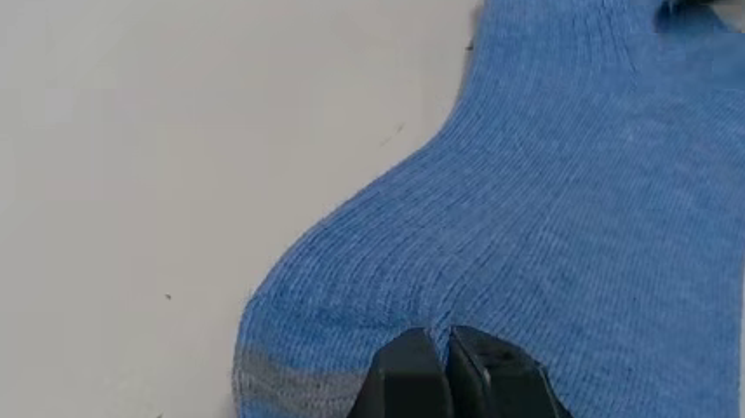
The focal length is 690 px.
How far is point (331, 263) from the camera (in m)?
0.12
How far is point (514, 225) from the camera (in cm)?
13.1
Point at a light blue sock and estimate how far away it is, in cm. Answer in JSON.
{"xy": [575, 218], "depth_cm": 13.4}
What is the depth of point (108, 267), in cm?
14.7
